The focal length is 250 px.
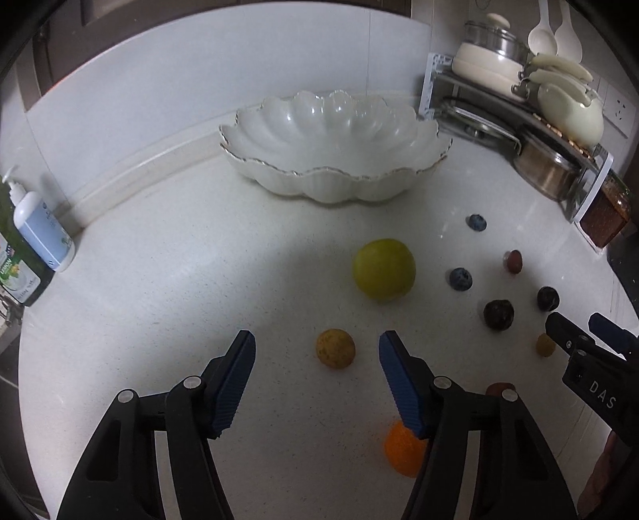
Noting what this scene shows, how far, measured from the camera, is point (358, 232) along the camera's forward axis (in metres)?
0.237

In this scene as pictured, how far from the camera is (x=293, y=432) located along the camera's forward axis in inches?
5.43

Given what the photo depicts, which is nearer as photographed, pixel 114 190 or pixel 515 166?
pixel 114 190

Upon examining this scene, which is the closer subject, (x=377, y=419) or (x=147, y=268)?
(x=377, y=419)

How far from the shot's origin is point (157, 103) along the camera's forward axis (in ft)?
0.780

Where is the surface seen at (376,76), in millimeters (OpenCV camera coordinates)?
(122, -397, 373)

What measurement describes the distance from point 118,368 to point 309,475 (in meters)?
0.184

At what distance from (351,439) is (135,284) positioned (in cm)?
24.6

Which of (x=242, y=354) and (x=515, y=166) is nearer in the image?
(x=242, y=354)

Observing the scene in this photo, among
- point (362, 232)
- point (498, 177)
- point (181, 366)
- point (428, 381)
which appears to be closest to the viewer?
point (428, 381)

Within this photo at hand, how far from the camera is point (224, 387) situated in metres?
0.074

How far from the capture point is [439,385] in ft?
0.230

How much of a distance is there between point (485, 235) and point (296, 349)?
24.1cm

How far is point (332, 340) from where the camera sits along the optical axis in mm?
155

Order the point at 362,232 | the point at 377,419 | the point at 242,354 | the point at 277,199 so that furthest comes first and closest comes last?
1. the point at 277,199
2. the point at 362,232
3. the point at 377,419
4. the point at 242,354

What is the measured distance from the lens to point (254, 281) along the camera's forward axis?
20.7 cm

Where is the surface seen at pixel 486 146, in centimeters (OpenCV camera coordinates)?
(37.6, -27.7, 39.7)

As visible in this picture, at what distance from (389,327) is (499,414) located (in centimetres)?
12.8

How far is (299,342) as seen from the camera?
17.6cm

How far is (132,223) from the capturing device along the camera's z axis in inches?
10.42

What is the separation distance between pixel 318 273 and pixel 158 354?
0.514ft

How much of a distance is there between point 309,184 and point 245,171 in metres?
0.081

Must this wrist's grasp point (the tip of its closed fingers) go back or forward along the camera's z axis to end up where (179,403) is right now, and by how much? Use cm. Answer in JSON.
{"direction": "back", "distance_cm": 7.0}

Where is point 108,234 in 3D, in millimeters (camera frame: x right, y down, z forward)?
(-301, -54, 257)

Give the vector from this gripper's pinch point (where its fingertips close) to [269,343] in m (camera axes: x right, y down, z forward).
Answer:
(-0.035, 0.019, 0.045)

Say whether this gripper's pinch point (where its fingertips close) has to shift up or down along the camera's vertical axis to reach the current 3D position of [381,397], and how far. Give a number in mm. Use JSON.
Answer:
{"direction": "down", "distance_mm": 52}

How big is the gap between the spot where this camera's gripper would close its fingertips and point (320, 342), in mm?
30
